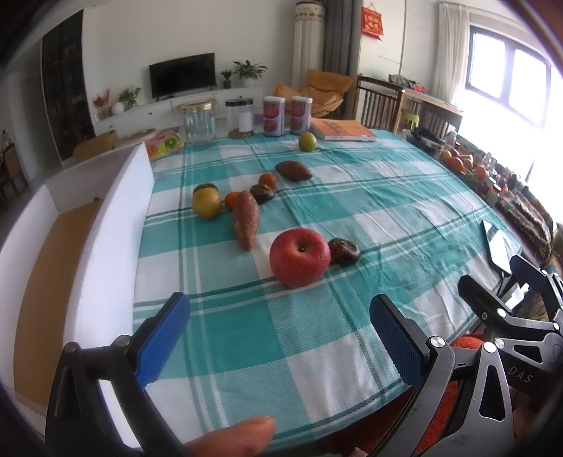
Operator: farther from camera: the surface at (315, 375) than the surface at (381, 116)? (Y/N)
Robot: N.
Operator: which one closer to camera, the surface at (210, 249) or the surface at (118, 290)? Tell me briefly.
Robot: The surface at (118, 290), it seems.
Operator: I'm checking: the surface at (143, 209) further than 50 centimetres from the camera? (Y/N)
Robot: N.
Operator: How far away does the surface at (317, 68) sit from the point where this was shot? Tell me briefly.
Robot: 218.6 centimetres.
